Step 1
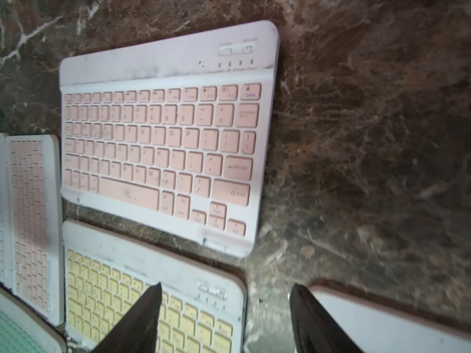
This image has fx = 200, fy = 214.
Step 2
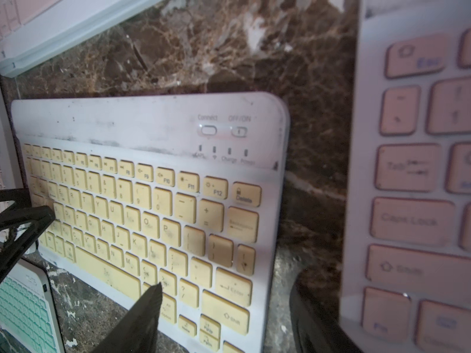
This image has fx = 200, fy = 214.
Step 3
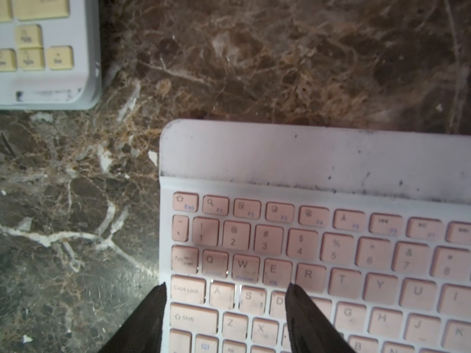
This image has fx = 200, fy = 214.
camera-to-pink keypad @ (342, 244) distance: 0.105 meters
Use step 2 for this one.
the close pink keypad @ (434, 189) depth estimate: 0.069 meters
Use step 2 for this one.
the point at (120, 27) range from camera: 0.114 meters
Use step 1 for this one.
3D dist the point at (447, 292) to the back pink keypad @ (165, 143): 0.204 meters
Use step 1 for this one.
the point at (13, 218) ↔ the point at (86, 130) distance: 0.243 meters
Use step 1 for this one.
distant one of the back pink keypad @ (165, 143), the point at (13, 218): the point at (13, 218)
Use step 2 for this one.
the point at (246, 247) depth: 0.095 meters
